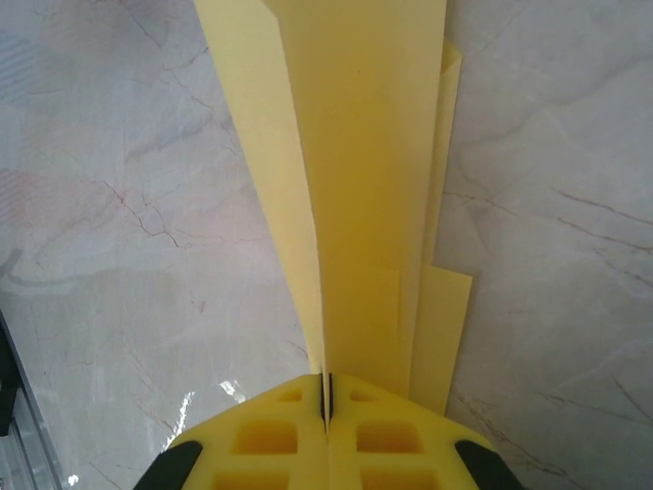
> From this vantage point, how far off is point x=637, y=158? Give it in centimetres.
Roughly 6.3 cm.
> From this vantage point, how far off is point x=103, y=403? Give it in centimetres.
Roughly 18.3 cm.
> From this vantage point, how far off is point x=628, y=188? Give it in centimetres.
Roughly 6.3 cm.
